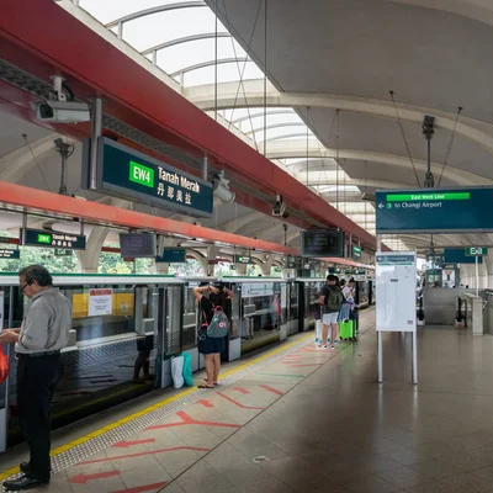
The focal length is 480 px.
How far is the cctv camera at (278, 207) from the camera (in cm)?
839.5
